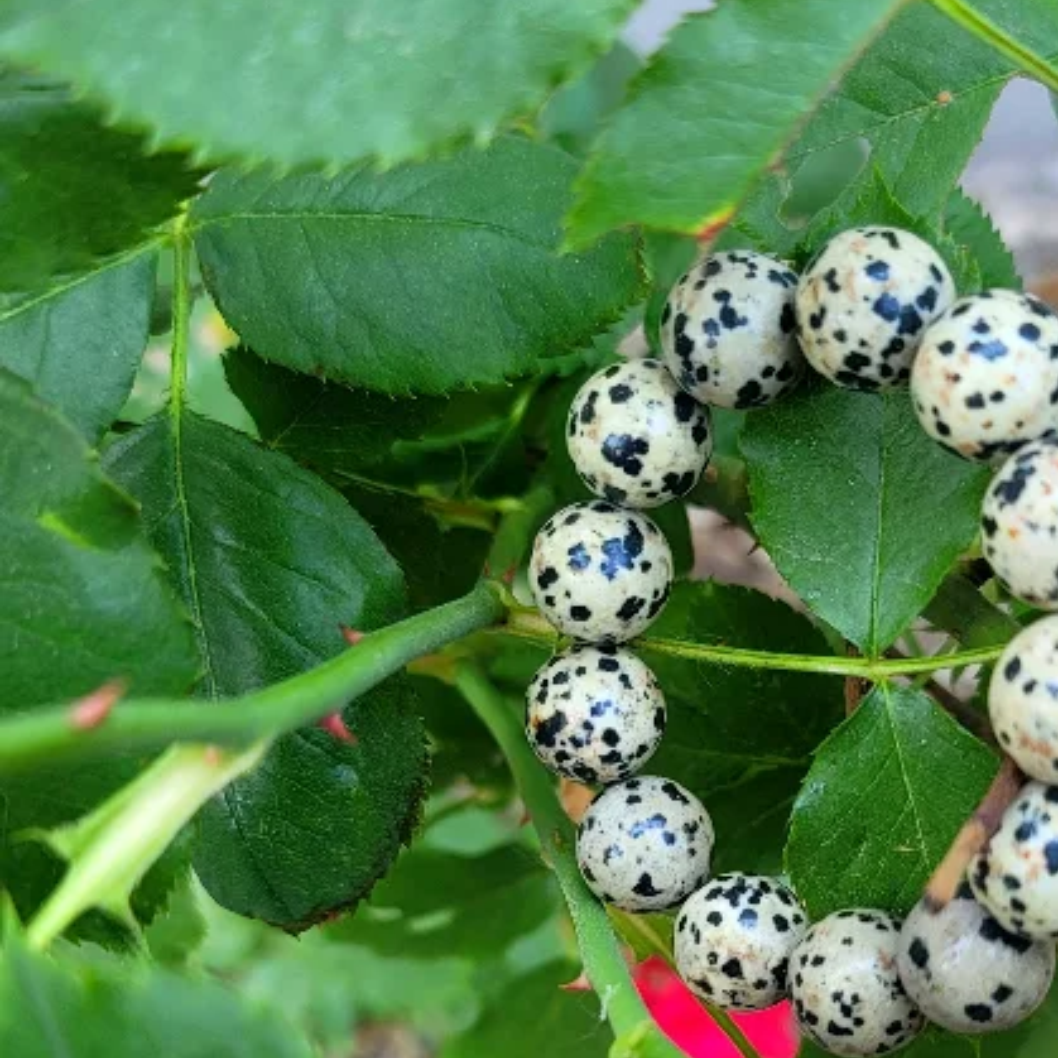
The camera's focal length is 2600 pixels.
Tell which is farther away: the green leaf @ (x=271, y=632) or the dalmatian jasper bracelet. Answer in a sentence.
For the green leaf @ (x=271, y=632) versus the dalmatian jasper bracelet, the deeper object is the green leaf.
